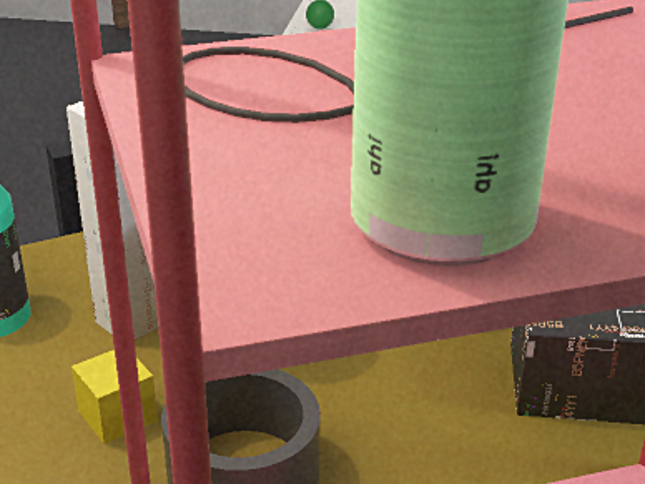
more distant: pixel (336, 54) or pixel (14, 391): pixel (14, 391)
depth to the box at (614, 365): 67 centimetres
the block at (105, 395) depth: 65 centimetres
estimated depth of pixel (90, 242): 74 centimetres
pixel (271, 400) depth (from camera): 67 centimetres
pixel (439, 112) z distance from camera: 26 centimetres
